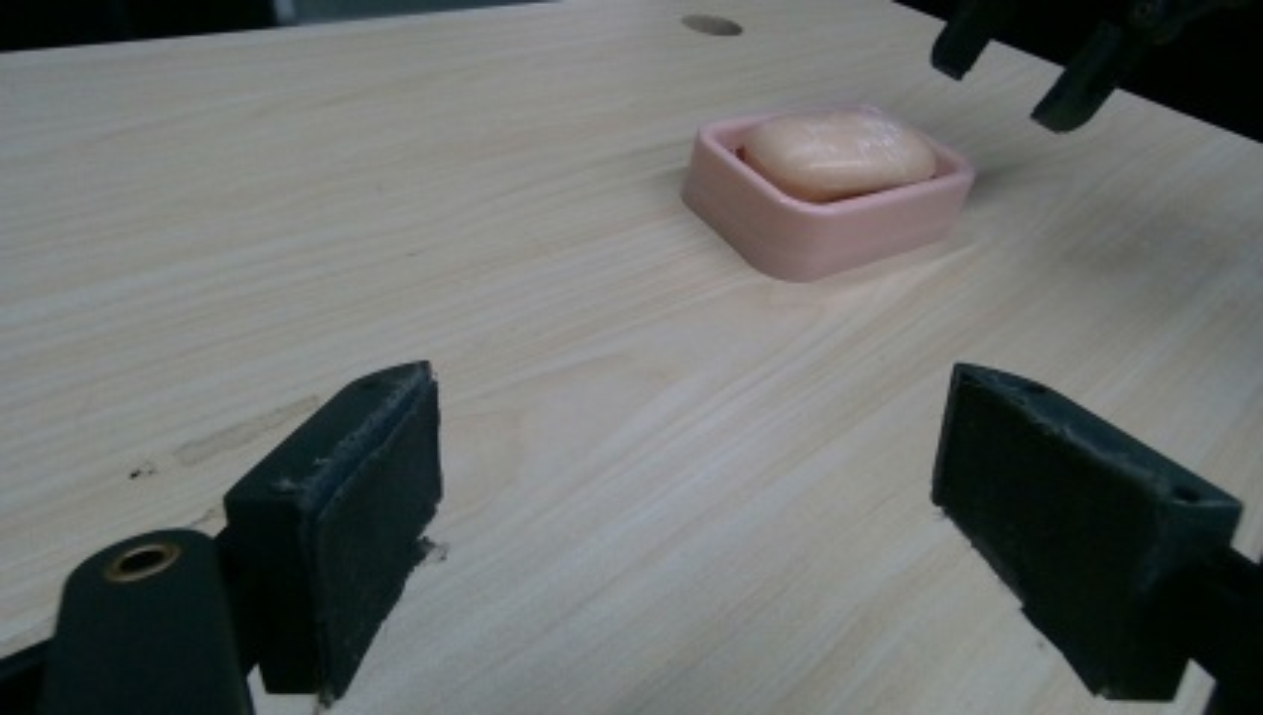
[request] Which side of the image should the soap move toward to become horizontally centred?
[A] left
[B] right
[reply] [A]
[request] If the camera stays put, does the dish seen at (826, 213) need to go right or left to end up horizontally centred?
[A] left
[B] right
[reply] [A]
